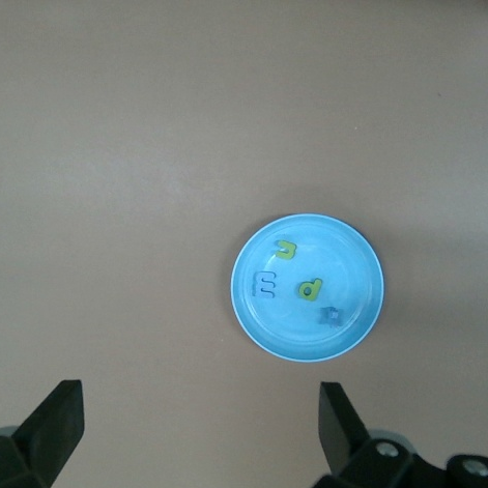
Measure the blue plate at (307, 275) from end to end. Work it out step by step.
Physical span ≈ 20.0 cm
Endpoints: (231, 287), (382, 287)
Apparent span = 382 − 231 = 151 px
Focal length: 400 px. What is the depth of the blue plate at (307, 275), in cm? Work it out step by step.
Depth = focal length × physical span ÷ apparent span = 400 × 20.0 ÷ 151 = 53.0 cm
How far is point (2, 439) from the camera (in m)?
0.109
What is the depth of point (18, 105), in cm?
57.5
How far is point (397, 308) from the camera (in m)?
0.549
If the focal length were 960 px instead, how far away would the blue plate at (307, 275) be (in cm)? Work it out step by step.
Depth = focal length × physical span ÷ apparent span = 960 × 20.0 ÷ 151 = 127.2 cm
